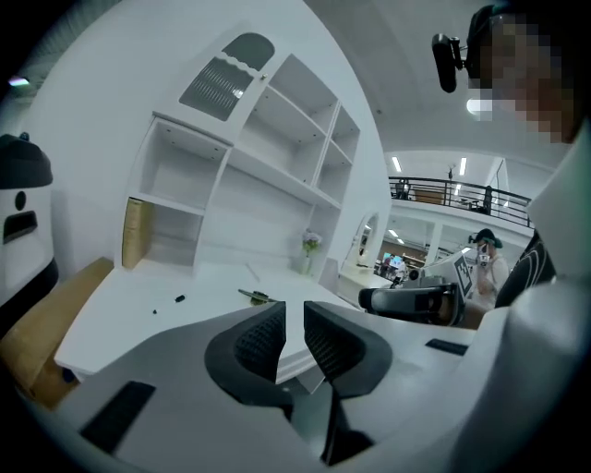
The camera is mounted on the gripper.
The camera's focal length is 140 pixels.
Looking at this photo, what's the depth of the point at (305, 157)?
79 cm.
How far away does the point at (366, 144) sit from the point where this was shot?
146 cm.
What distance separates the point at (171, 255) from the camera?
52 cm.
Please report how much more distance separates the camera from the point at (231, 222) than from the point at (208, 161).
16 cm.
